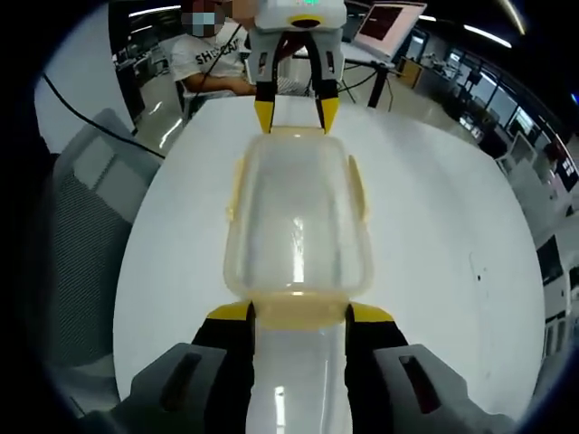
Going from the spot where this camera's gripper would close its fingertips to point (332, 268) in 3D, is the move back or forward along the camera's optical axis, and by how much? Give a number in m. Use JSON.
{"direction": "forward", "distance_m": 0.064}

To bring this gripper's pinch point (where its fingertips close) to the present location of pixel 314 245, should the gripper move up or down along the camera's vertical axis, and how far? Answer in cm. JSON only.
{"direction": "up", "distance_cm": 2.9}

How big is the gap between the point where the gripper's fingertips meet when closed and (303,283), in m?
0.056

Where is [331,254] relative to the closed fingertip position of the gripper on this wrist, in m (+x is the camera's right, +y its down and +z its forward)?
(0.025, -0.019, 0.070)

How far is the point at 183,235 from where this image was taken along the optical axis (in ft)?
0.731

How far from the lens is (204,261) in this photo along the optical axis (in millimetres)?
208

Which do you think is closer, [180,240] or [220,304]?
[220,304]

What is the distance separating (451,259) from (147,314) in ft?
1.472

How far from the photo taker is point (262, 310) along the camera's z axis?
112 millimetres

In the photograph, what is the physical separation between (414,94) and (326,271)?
15.326 ft

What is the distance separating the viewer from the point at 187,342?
0.516 feet

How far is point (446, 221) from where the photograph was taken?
270 mm

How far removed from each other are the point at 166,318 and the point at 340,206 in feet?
0.832

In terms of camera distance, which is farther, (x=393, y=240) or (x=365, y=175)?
(x=365, y=175)

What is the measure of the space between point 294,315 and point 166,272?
0.601 feet

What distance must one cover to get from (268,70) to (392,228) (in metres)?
0.254

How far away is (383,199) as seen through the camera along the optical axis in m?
0.279

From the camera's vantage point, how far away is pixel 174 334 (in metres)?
0.158

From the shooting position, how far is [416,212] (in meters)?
0.273

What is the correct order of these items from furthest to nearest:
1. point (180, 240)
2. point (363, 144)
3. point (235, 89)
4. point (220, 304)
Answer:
point (235, 89), point (363, 144), point (180, 240), point (220, 304)

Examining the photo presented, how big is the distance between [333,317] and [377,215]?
7.55 inches

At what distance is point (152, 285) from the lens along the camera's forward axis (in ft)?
0.602

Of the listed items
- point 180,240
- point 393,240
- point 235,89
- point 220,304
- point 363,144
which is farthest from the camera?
point 235,89

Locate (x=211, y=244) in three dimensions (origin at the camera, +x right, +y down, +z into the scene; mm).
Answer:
(-106, 30, 220)

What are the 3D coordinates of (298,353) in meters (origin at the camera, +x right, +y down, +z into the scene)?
(0.002, 0.140, 0.165)

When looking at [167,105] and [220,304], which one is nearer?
[220,304]

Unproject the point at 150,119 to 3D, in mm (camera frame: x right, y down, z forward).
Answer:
(-1964, -1352, 1745)
